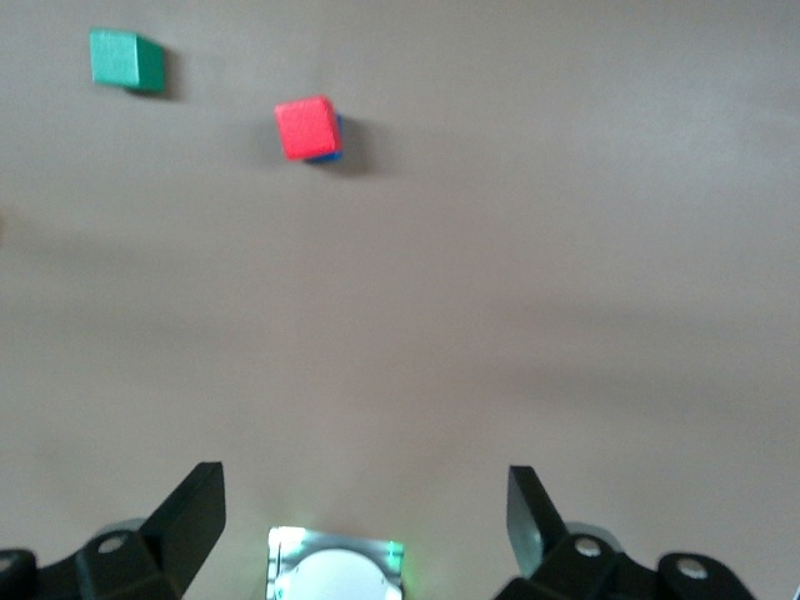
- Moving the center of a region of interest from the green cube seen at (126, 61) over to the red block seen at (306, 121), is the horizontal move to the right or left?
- Right.
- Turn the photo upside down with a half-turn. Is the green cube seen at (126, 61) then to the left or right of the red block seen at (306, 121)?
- Right.
